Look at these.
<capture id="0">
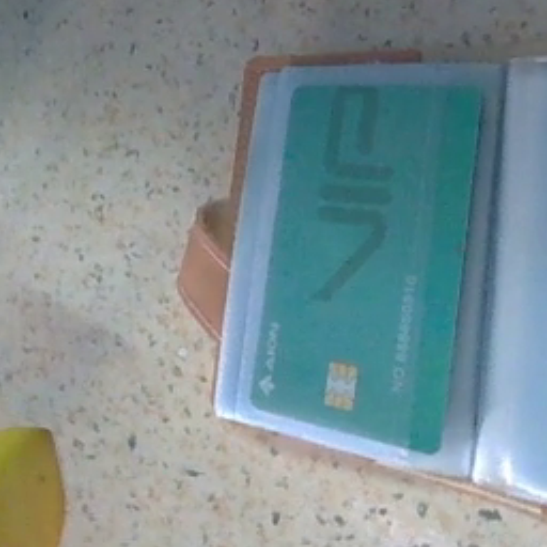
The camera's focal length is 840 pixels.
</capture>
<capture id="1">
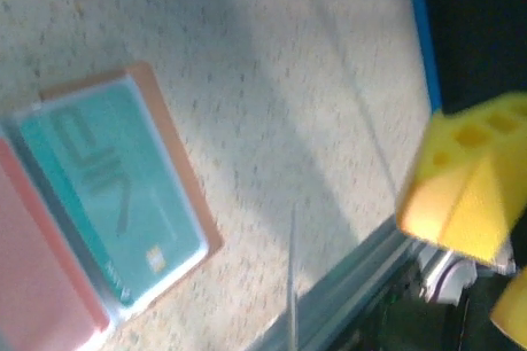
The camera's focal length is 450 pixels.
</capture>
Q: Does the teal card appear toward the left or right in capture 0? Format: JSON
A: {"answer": "right"}
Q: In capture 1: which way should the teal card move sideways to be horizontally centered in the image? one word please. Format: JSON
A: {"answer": "right"}
